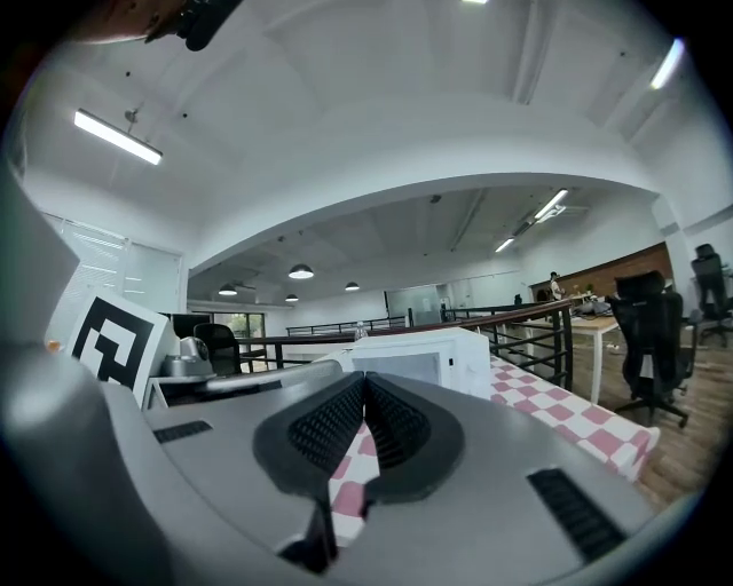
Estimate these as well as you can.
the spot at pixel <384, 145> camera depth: 143 cm
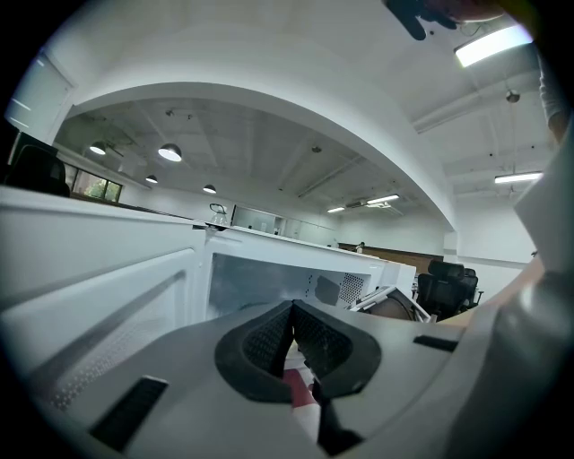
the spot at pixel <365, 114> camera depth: 122 cm
